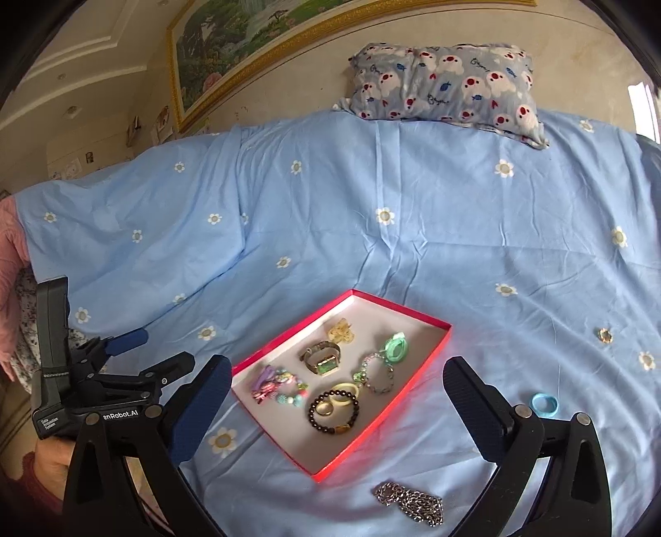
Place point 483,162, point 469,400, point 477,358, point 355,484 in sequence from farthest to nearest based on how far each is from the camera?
1. point 483,162
2. point 477,358
3. point 355,484
4. point 469,400

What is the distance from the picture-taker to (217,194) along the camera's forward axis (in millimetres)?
847

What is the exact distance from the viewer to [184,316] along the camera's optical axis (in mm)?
607

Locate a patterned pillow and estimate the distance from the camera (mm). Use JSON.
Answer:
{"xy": [446, 87], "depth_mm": 419}

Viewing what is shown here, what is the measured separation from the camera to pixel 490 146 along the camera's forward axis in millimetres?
454

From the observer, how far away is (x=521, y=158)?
16.50 inches

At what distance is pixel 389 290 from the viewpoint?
51.9 centimetres

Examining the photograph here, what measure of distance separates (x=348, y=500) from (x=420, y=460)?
0.084 metres

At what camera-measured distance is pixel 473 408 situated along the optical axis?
0.075 m

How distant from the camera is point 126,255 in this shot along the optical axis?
0.597m

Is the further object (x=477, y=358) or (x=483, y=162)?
(x=483, y=162)

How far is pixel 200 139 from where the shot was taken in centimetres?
86.9

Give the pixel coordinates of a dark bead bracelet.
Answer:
[335,413]

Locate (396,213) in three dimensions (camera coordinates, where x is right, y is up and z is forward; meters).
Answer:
(0.144, 0.167, 0.581)

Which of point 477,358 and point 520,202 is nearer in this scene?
point 477,358

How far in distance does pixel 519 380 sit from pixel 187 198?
1052 mm

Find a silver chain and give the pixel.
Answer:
(411, 504)

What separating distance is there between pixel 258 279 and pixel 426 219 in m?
0.476

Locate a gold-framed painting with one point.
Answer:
(265,46)

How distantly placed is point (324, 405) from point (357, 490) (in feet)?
0.416

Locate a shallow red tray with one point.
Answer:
[430,347]

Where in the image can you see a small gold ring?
(604, 336)

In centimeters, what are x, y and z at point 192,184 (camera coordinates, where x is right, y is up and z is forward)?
(-54.8, 37.6, 80.6)
